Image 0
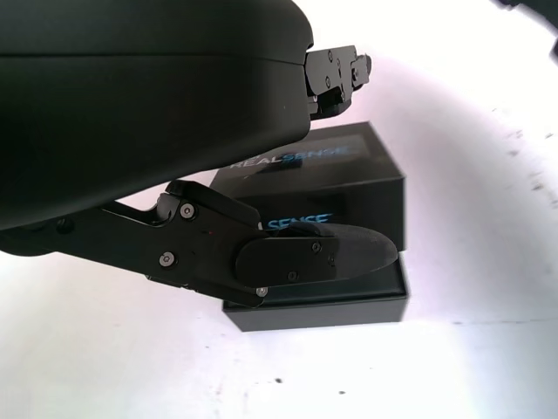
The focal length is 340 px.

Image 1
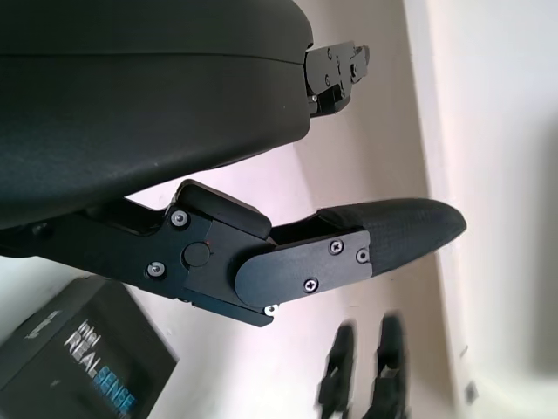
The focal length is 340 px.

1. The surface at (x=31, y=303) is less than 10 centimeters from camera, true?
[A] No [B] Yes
A
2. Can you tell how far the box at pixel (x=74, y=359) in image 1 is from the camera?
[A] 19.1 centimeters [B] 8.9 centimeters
A
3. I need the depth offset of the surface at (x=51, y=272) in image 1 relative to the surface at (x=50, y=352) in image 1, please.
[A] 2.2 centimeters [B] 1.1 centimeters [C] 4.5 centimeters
C
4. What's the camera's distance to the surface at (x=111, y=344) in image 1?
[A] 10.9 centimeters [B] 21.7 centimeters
B
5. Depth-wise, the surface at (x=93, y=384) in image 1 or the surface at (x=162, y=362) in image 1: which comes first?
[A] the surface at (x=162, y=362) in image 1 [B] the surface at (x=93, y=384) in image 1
B
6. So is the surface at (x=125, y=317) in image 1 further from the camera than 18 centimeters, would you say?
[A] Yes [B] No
A
